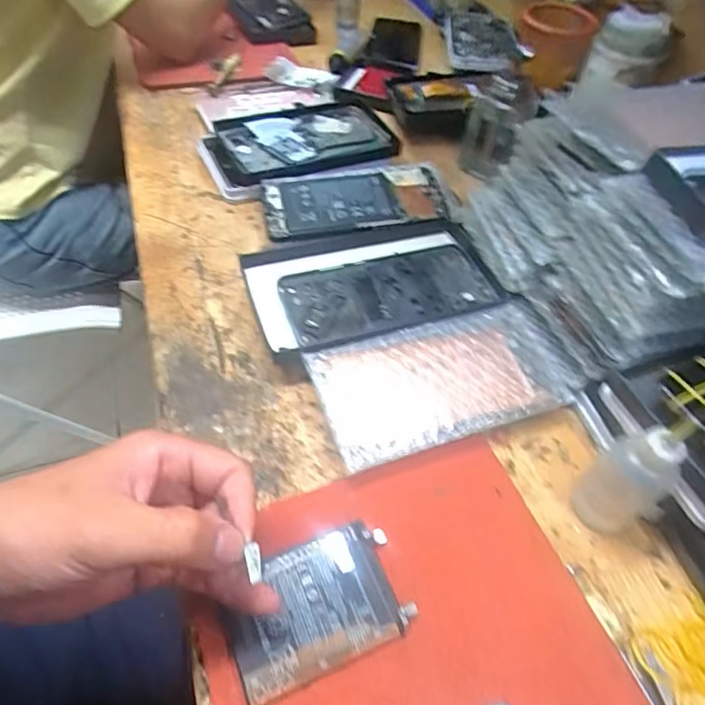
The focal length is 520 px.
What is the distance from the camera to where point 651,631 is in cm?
28.9

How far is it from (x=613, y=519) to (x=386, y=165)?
370 millimetres

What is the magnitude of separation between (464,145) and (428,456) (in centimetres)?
35.9

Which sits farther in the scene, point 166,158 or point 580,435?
point 166,158

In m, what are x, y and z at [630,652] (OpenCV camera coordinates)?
(0.150, 0.162, 0.278)

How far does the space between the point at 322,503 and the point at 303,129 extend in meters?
0.397

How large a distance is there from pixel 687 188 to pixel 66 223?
2.226 feet

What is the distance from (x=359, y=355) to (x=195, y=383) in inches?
4.65

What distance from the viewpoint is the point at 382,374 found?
0.352 metres

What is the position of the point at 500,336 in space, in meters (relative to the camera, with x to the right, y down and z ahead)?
(0.110, -0.012, 0.383)

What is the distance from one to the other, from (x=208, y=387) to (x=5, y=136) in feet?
1.533

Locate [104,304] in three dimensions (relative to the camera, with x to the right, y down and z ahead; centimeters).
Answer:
(-38.4, -7.4, 79.9)

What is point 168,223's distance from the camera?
0.468m

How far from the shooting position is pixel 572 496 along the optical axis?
1.096 feet

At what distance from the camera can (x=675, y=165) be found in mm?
293

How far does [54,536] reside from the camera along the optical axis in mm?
198

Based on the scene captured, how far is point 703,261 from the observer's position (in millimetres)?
271

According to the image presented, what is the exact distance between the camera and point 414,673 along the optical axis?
0.263 m

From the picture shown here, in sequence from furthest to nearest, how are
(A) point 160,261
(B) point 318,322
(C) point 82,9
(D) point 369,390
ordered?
(C) point 82,9
(A) point 160,261
(B) point 318,322
(D) point 369,390

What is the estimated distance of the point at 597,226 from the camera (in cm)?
32.6

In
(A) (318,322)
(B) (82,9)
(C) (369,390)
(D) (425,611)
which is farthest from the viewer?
(B) (82,9)

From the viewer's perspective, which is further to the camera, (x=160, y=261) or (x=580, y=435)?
(x=160, y=261)

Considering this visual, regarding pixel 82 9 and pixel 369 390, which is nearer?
pixel 369 390
